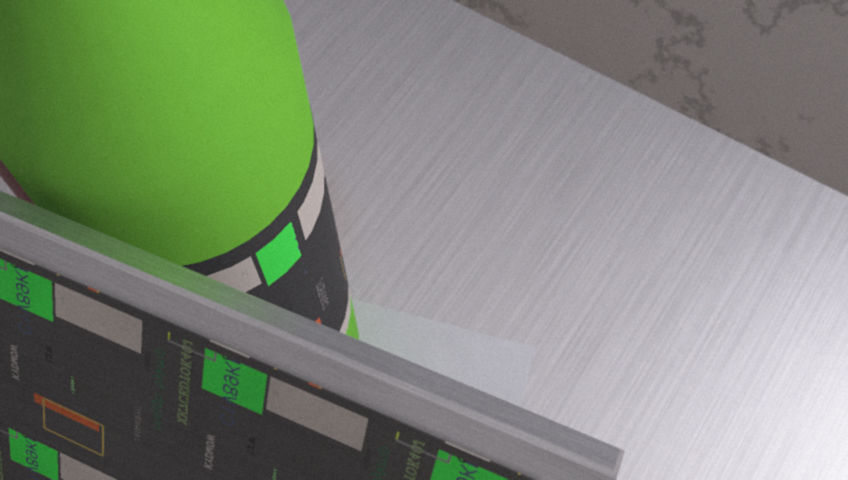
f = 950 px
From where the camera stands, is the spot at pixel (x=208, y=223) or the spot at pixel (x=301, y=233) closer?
the spot at pixel (x=208, y=223)
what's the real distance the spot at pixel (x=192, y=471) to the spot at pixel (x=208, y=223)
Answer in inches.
2.2 inches
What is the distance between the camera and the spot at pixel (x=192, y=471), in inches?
8.4 inches
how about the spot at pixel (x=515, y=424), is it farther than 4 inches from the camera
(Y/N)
Y
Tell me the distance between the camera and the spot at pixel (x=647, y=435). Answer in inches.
14.5 inches
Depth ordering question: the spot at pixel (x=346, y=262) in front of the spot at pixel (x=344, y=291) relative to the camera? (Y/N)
N
